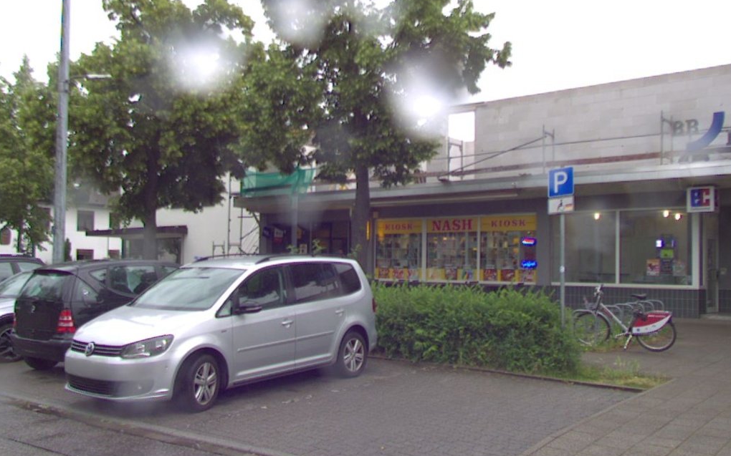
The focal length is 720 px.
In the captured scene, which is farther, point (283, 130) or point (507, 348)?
point (283, 130)

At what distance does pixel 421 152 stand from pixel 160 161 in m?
11.1

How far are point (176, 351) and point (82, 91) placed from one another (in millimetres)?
14864

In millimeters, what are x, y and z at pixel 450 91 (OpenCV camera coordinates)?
(1800, -2844, 15500)

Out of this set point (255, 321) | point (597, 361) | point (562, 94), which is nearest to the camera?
point (255, 321)

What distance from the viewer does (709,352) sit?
41.1ft

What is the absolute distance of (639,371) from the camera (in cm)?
978

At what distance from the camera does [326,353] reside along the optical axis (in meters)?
9.23

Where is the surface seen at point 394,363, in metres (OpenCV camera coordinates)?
(0.44, 2.03, 11.00)

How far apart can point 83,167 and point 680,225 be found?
1805 cm

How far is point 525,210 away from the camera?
21.7 meters

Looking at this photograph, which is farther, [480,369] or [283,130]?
[283,130]

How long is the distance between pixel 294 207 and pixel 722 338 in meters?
14.8

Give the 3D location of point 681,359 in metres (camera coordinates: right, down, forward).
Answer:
(5.00, 2.03, 11.56)

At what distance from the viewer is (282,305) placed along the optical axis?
908 centimetres

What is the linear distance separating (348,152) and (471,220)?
7268 mm

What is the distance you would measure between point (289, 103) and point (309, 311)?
7698 millimetres

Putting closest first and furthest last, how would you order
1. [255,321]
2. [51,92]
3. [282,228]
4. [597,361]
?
[255,321], [597,361], [51,92], [282,228]

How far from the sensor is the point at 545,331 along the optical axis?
10.3 meters

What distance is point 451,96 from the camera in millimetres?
15738

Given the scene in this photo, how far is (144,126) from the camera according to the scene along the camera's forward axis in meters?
21.0

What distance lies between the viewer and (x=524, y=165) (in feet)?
67.4

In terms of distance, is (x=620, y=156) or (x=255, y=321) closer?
(x=255, y=321)
